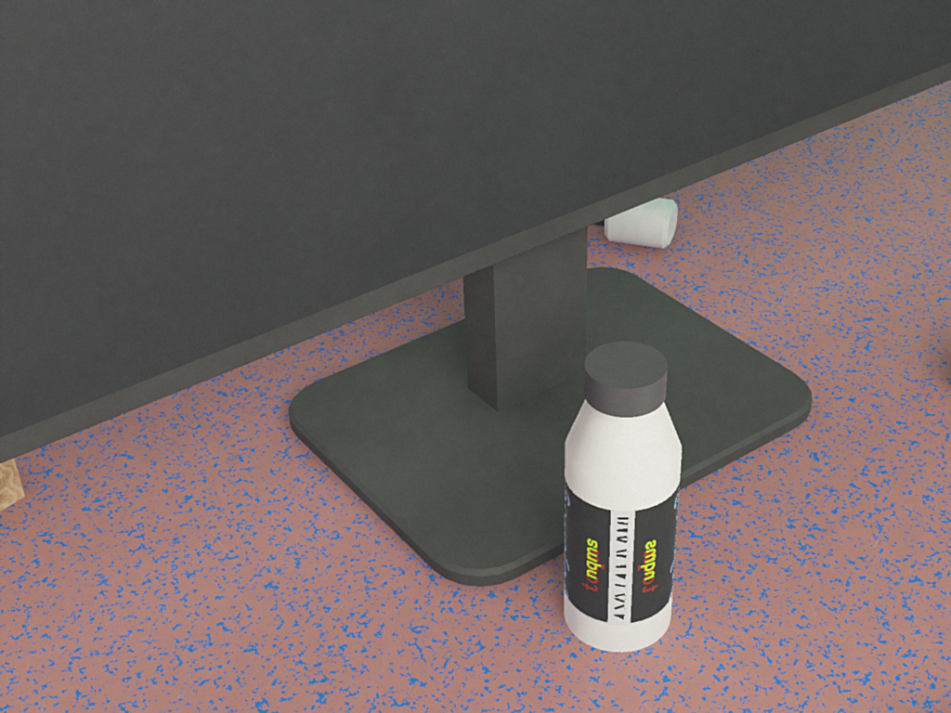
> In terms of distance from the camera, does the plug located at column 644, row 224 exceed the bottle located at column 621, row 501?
Yes.
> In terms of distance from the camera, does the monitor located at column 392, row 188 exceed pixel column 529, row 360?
No.
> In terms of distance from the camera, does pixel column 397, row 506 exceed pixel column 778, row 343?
No.
